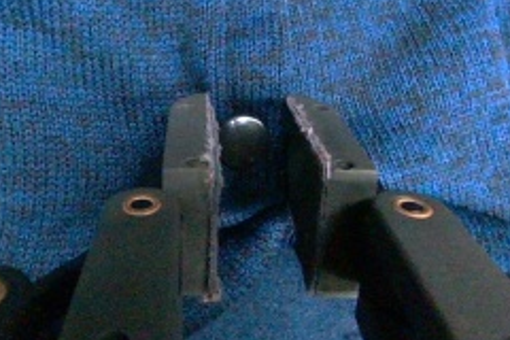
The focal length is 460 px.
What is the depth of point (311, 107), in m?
0.093
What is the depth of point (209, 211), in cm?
7.8
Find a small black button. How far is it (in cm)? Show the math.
Location: (245, 137)
Endpoints: (242, 115), (246, 166)
Size in the image = sqrt((246 - 242)**2 + (166 - 115)**2) = 51 px
Actual size ~ 1.1 cm
Distance from the camera = focal length * actual size / size in the image = 460 * 1.1 / 51 = 9.9 cm
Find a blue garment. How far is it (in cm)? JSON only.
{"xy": [22, 30], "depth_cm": 10.6}
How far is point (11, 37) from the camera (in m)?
0.106
